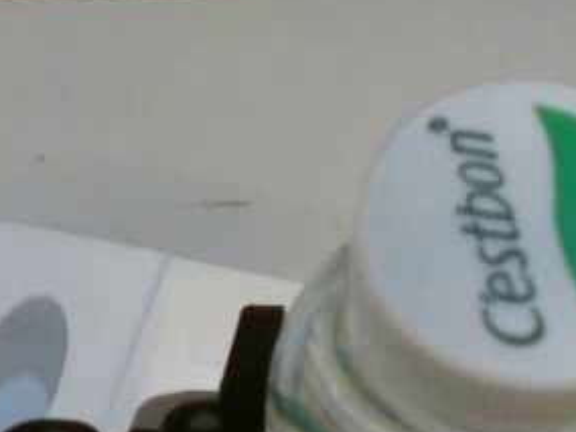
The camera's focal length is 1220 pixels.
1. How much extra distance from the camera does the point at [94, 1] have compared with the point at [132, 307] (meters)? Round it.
0.22 metres.
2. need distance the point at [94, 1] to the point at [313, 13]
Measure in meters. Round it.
0.13 metres.
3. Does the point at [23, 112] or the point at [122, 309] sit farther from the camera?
The point at [23, 112].
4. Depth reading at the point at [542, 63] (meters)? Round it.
0.70 metres.
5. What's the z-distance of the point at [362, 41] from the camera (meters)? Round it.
0.71 metres.
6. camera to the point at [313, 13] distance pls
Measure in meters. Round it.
0.72 metres.
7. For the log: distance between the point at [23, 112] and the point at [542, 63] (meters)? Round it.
0.29 metres.
